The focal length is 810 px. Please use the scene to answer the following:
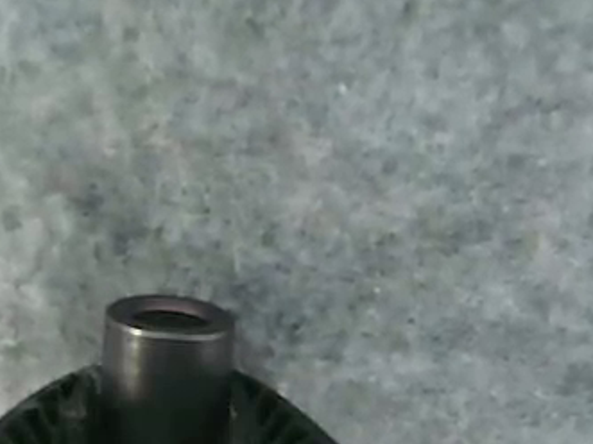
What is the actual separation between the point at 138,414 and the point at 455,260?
0.05 metres

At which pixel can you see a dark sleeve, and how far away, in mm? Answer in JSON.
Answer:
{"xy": [163, 344], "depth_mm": 105}

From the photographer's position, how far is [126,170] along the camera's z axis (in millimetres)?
117

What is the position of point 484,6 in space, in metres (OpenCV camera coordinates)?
(0.025, -0.029, 0.115)

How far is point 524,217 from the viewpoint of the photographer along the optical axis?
12.3 centimetres

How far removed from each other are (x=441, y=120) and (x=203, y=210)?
0.04 meters

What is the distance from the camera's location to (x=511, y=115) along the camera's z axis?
11.9 cm

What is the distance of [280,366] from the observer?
0.411 ft

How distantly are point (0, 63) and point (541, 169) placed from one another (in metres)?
0.08

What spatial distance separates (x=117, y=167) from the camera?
11.7 centimetres

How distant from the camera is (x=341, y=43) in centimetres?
11.5

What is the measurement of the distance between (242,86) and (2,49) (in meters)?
0.03

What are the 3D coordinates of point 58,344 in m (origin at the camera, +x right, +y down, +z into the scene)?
(-0.037, 0.019, 0.123)

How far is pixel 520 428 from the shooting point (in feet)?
0.43

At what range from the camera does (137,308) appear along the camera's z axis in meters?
0.11
